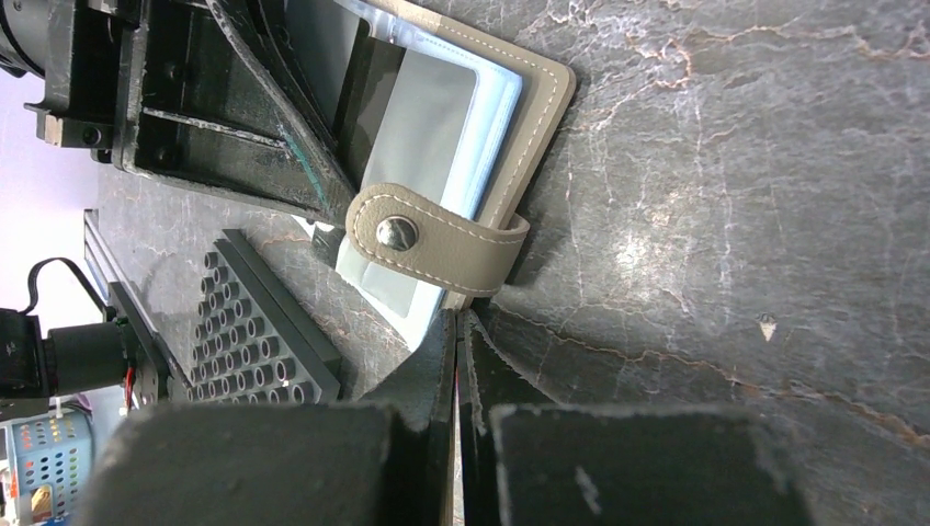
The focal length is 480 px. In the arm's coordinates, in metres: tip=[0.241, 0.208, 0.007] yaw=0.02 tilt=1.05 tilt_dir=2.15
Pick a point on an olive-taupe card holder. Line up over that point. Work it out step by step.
Olive-taupe card holder: pixel (460, 258)
Going straight down, the gripper lands at: (470, 315)
Error right in the image ≈ 0.020 m, after correcting for the viewing angle (in raw pixels, the point is left of the landing spot)
Error up in the image ≈ 0.020 m
Image right, in the arm's axes = (cos(yaw), sin(yaw)) = (cos(0.02), sin(0.02)) = (1.000, 0.020)
Image up, in the arm's axes = (-sin(yaw), cos(yaw)) = (-0.020, 1.000)
Move = error right × image right + error up × image up = 0.020 × (1.000, 0.020) + 0.020 × (-0.020, 1.000) = (0.020, 0.020) m
New position = tip + move = (0.241, 0.208) + (0.020, 0.020) = (0.261, 0.228) m
Length of the move = √(0.020² + 0.020²) = 0.028 m
Already lined up (within 0.02 m)? 0.028 ≥ 0.02, so no
